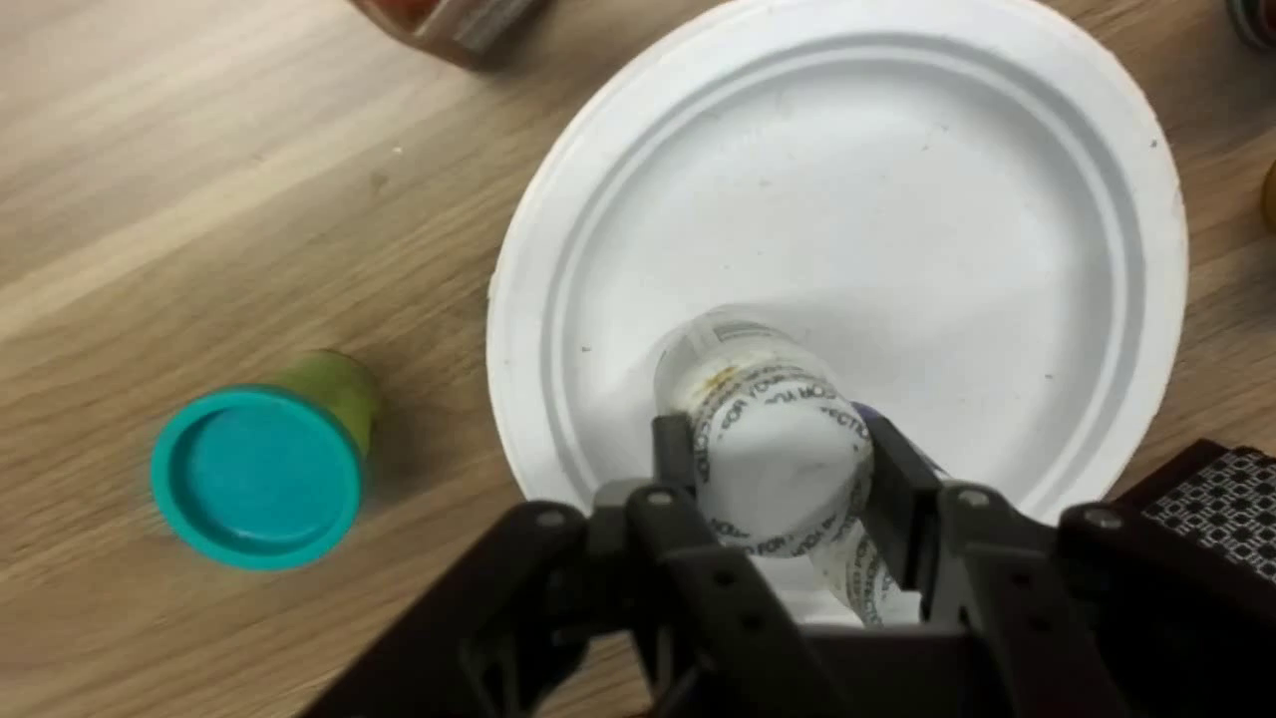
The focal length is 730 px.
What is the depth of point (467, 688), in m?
0.085
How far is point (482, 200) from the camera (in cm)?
22.2
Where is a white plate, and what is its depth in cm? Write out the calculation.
Pixel: (879, 168)
Edge pixels: (505, 244), (1185, 264)
Apparent span = sqrt((1185 - 505)^2 + (264 - 244)^2) = 680 px
Real span ≈ 20.7 cm
Depth = focal length * real span / apparent span = 730 * 20.7 / 680 = 22.2 cm
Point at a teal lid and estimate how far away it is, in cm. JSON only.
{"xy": [254, 460], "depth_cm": 18.8}
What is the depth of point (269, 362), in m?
0.233
